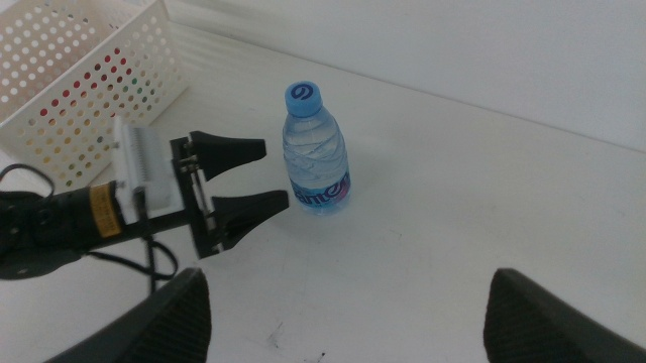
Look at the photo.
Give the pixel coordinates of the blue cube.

not in this picture

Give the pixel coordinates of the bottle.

<315, 151>

